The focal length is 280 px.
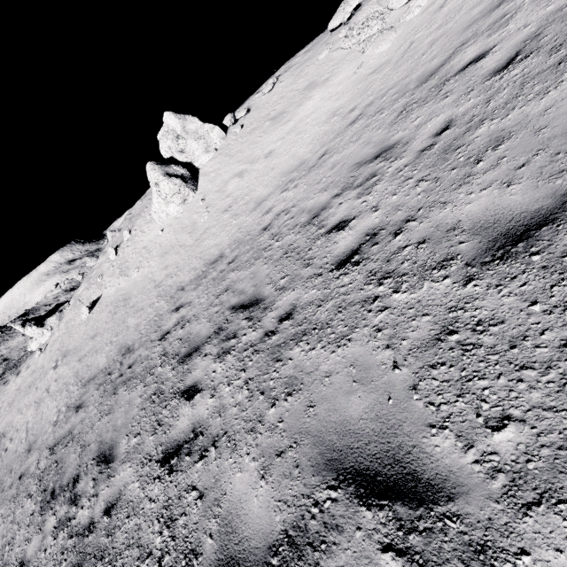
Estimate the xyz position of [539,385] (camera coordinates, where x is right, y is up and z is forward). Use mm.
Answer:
(1755, -702, 1946)

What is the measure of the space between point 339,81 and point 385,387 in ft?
40.3

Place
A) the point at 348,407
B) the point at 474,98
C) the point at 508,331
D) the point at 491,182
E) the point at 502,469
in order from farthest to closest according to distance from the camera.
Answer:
the point at 474,98 > the point at 491,182 > the point at 348,407 > the point at 508,331 > the point at 502,469

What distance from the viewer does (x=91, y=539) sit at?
430cm

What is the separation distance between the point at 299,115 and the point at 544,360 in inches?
496

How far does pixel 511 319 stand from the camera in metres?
2.33

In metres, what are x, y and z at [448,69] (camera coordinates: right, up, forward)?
(3.52, 4.56, 6.04)

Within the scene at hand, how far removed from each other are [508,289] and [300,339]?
2482 mm

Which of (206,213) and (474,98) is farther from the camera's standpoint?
(206,213)

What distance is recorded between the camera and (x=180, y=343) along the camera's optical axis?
6941 mm

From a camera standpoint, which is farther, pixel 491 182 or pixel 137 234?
pixel 137 234

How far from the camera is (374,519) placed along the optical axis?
2.09 meters

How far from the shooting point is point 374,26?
10852 millimetres

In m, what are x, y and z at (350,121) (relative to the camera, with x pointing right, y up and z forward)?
(2.01, 4.86, 8.52)

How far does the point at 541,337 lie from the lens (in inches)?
83.0

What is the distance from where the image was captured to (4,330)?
4059 cm

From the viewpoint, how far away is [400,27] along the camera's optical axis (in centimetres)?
996

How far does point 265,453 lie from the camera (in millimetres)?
3186

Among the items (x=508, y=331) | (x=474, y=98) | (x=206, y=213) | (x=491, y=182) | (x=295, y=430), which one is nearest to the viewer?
(x=508, y=331)

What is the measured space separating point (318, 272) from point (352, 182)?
2423 millimetres

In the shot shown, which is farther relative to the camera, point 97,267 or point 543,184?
point 97,267

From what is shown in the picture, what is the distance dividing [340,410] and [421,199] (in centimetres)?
317

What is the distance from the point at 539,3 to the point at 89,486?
12.0 metres
